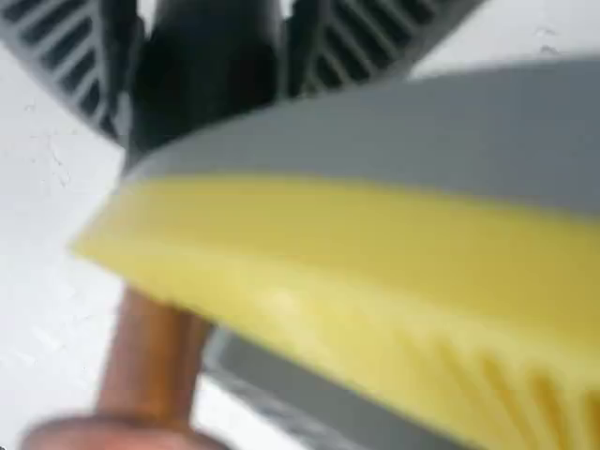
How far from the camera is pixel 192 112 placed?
7.6 centimetres

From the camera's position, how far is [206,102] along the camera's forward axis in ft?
0.250

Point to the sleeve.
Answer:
(202, 89)
